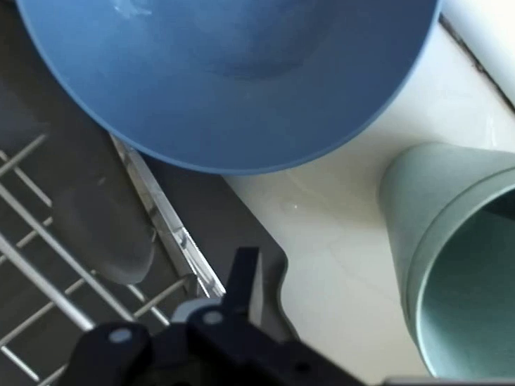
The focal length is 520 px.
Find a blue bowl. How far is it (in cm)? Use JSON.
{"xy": [233, 53], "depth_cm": 26.9}
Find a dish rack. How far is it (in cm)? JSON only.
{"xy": [143, 303], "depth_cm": 26.1}
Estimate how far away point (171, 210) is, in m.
0.27
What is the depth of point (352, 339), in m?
0.32
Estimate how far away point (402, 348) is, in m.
0.33
